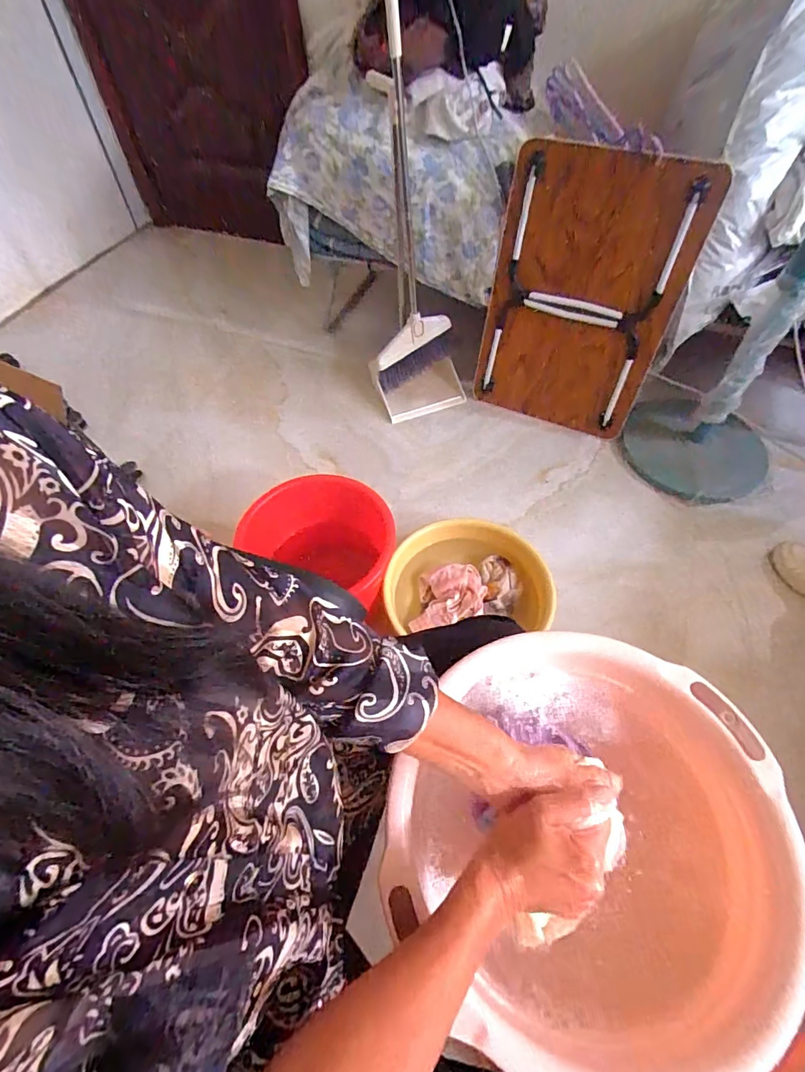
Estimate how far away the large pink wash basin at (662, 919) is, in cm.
47.3
